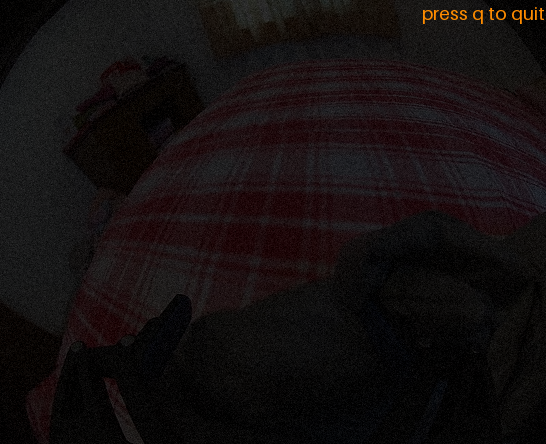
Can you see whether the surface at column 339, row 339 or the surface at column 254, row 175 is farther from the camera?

The surface at column 254, row 175.

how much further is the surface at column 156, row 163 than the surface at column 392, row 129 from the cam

Approx. 13.5 centimetres.

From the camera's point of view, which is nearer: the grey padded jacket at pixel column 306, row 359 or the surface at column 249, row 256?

The grey padded jacket at pixel column 306, row 359.

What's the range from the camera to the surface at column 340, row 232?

Approx. 16.7 centimetres.

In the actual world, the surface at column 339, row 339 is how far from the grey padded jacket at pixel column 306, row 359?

Approx. 2.1 centimetres.

